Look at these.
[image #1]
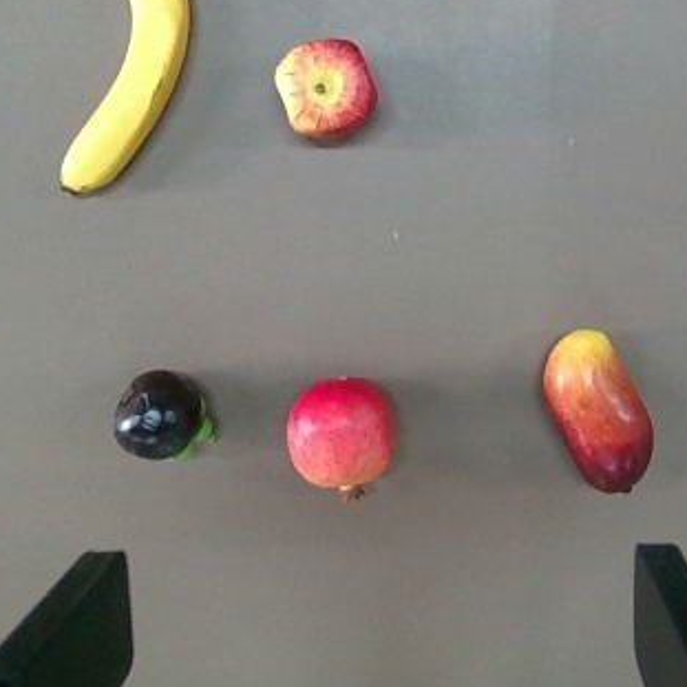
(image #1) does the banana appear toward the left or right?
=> left
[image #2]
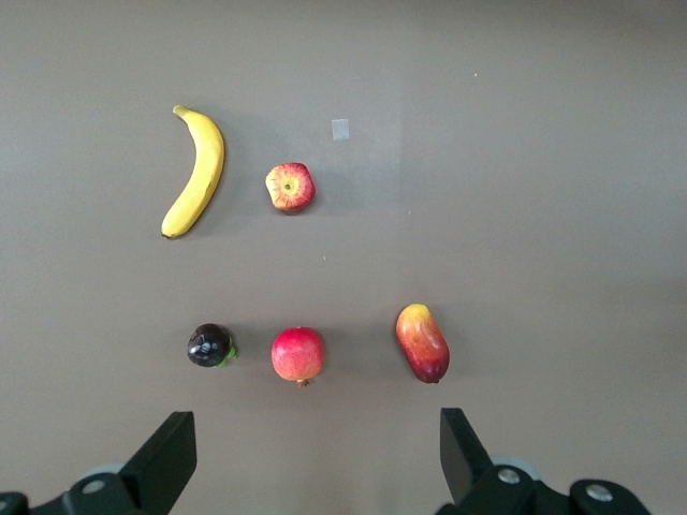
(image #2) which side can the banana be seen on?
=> left
